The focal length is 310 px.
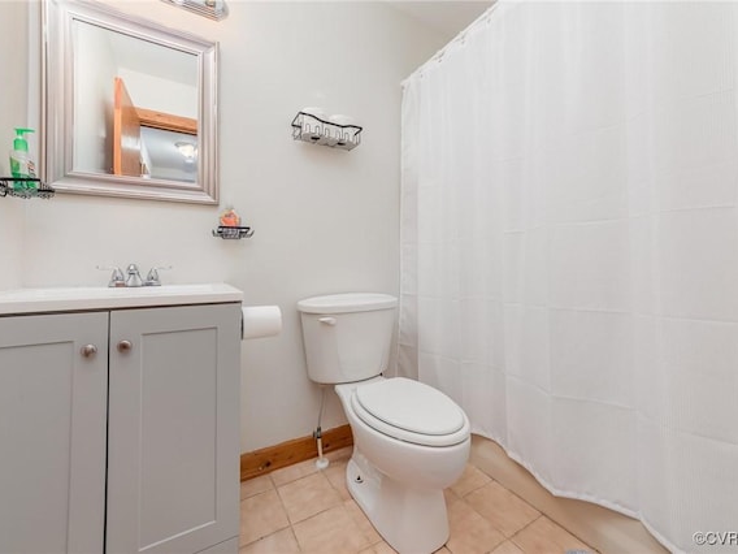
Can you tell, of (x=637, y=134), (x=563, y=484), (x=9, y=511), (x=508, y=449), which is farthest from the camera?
(x=508, y=449)

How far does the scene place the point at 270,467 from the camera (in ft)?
4.53

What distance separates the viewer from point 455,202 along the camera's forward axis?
4.72ft

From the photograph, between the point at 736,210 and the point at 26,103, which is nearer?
the point at 736,210

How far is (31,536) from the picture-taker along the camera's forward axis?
2.20ft

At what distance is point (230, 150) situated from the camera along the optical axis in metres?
1.29

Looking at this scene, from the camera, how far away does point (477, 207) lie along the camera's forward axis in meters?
1.33

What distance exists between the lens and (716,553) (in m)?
0.76

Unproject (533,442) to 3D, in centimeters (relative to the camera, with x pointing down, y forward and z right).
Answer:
(59, 113, 58)

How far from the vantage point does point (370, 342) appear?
4.57 feet

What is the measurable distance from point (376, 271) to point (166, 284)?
3.13 ft

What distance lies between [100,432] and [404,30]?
2.20 m

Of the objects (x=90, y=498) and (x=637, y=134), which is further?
(x=637, y=134)

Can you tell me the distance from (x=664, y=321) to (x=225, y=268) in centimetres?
142

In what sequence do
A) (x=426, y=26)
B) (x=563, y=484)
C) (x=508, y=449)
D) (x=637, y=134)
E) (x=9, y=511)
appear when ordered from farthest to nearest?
(x=426, y=26) → (x=508, y=449) → (x=563, y=484) → (x=637, y=134) → (x=9, y=511)

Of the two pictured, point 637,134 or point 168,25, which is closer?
point 637,134

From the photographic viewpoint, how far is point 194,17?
1227 mm

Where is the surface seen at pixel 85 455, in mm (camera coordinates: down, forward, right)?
(420, 716, -668)

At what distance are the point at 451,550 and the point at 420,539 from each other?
119mm

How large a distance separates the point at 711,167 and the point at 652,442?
69 centimetres

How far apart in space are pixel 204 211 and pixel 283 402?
2.95ft

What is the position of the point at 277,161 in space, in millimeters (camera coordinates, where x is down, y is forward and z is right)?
(-512, 1388, -411)

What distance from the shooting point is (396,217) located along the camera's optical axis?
1757 millimetres
